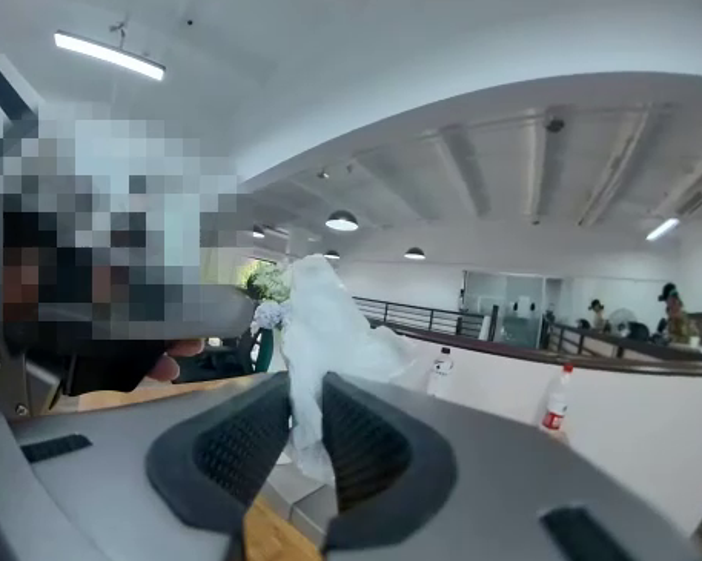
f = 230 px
> Could you check which is nearer to the camera, the spot at pixel column 438, row 295 or the spot at pixel column 487, row 142? Tell me briefly.
Looks like the spot at pixel column 487, row 142.
> the depth at the spot at pixel column 324, row 102? Tell me briefly.
Somewhere near 5.2 feet.
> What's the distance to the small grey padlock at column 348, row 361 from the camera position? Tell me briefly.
There isn't a small grey padlock in this view.
> is the spot at pixel column 148, row 91 more distant from the lens than the crumpled white tissue at column 318, row 326
(Y/N)
Y.
